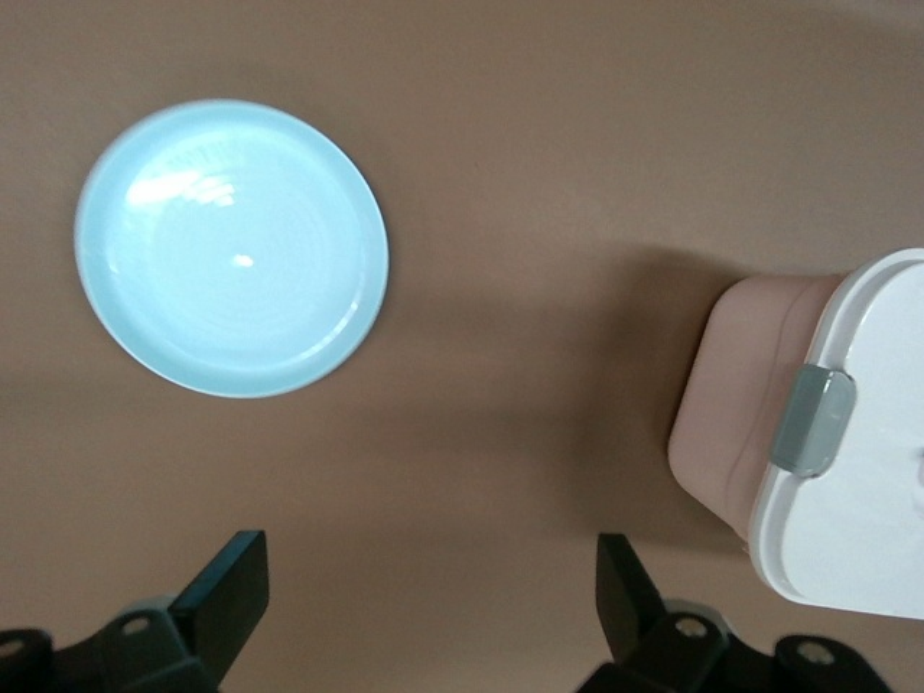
Using the gripper's own axes, the move from the fingertips to the blue plate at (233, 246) is 14.3 centimeters to the left, 11.4 centimeters up and 21.1 centimeters forward.
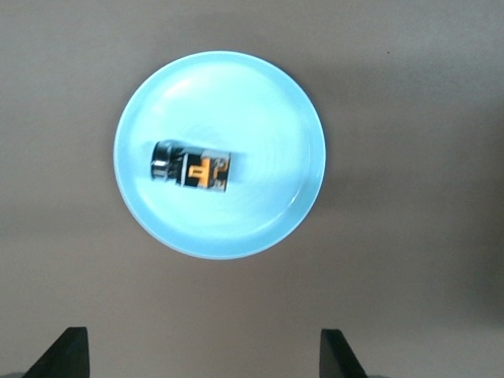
Using the gripper's own axes, the move from the fingertips to the blue plate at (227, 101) is 0.8 centimeters to the right, 13.3 centimeters up and 19.1 centimeters forward.
